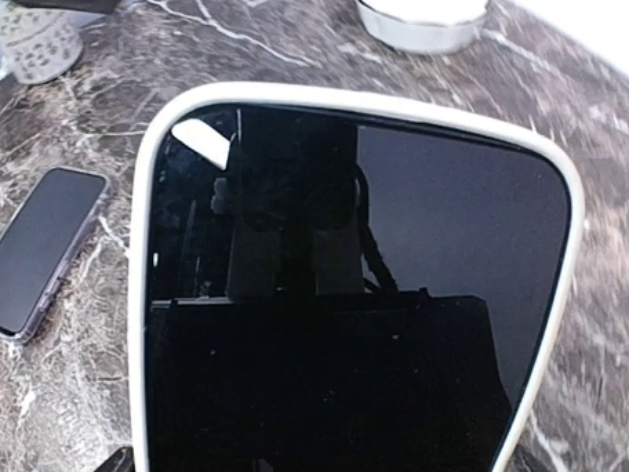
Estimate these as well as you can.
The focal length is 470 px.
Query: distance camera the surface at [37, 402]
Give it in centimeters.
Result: 25.7 centimeters.
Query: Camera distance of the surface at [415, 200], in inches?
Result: 2.8 inches.
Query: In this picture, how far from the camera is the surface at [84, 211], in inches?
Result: 13.0 inches.
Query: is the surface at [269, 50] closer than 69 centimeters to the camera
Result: Yes.
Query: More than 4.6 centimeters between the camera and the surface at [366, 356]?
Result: Yes.
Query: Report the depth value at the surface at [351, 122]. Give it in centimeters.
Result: 6.7 centimeters.
